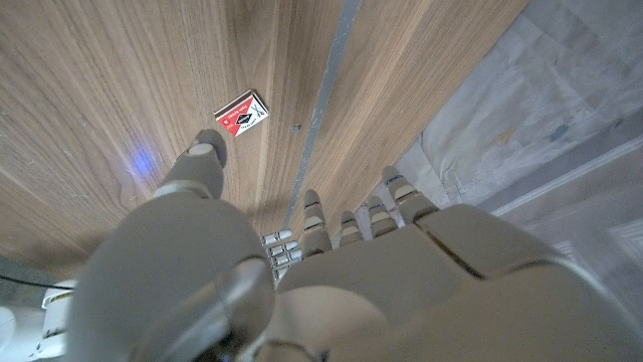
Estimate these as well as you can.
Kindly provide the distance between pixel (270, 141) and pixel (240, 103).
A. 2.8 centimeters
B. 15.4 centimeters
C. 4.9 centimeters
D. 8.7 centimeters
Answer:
D. 8.7 centimeters
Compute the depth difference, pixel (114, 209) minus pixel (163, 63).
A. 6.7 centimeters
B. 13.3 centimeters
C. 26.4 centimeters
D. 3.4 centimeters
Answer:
B. 13.3 centimeters
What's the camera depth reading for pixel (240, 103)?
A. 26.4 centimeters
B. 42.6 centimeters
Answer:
A. 26.4 centimeters
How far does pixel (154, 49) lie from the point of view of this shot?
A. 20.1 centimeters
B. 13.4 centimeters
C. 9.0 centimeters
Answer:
A. 20.1 centimeters
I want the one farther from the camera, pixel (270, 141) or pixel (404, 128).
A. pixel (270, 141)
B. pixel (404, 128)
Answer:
B. pixel (404, 128)
